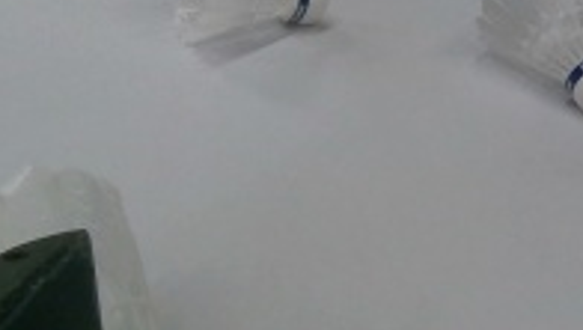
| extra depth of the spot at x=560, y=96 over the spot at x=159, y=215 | 0.09 m. |
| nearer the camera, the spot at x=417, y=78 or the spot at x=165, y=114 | The spot at x=165, y=114. |
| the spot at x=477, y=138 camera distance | 0.28 m. |
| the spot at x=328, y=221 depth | 0.22 m. |
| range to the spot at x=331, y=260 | 0.21 m. |
